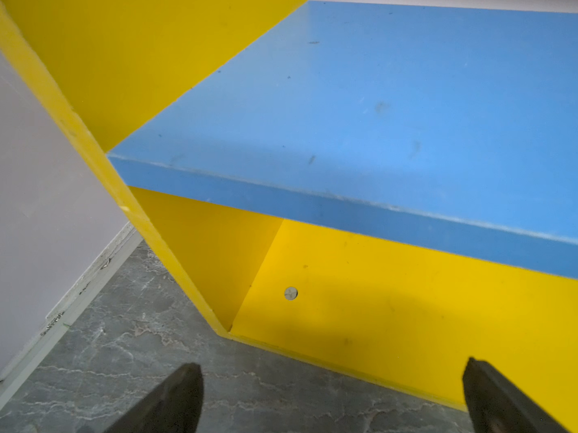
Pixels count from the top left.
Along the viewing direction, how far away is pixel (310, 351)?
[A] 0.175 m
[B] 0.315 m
[A]
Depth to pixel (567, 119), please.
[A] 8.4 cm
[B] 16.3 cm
[A]
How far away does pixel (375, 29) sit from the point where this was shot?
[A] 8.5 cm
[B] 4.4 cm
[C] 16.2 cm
[C]
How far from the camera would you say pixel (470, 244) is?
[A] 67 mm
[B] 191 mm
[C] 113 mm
[A]
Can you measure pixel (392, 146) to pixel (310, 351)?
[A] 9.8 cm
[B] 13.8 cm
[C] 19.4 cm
[B]
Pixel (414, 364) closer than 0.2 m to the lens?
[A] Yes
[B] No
[A]
